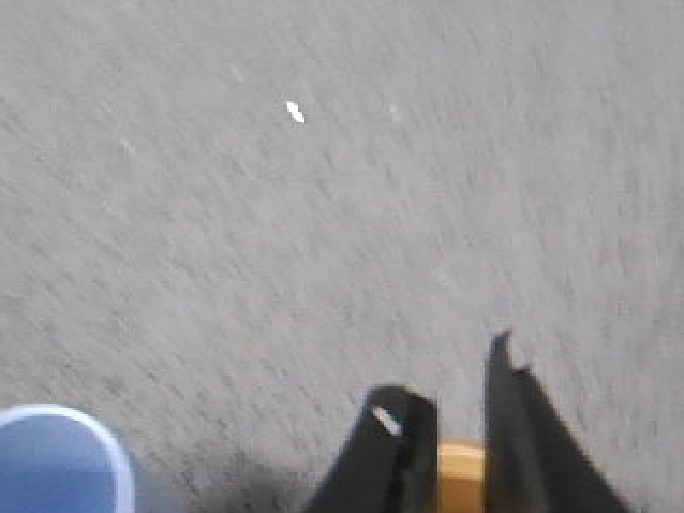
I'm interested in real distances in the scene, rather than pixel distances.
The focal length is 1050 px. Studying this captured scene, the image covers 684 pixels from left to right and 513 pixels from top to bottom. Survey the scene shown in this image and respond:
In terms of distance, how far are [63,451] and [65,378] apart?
0.123 metres

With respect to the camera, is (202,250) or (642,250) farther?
(202,250)

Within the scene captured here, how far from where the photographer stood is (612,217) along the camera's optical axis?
45.7 cm

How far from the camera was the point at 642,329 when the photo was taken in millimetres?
427

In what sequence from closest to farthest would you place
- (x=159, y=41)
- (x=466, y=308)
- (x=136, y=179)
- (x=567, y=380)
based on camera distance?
(x=567, y=380)
(x=466, y=308)
(x=136, y=179)
(x=159, y=41)

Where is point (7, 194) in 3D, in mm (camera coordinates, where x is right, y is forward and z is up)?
(-172, 566, 33)

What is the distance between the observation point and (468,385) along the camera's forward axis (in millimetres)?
436

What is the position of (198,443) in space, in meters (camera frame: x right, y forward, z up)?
(-0.059, 0.459, -0.077)

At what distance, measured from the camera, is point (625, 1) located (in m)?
0.516

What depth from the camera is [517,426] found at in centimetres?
10.0

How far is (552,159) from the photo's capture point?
1.579ft

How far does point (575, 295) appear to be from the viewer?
0.443m

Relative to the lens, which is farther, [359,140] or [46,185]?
[46,185]

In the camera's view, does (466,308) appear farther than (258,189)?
No

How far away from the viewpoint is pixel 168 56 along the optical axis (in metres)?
0.587

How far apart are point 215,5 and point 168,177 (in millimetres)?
118

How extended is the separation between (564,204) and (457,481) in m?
0.382

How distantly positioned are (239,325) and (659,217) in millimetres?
192

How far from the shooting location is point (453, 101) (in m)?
0.515

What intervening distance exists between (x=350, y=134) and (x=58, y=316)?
162 millimetres

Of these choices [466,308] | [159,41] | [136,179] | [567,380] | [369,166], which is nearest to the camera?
[567,380]

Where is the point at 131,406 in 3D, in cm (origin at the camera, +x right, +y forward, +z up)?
(-9.0, 47.8, -6.4)

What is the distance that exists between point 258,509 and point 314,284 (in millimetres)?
101
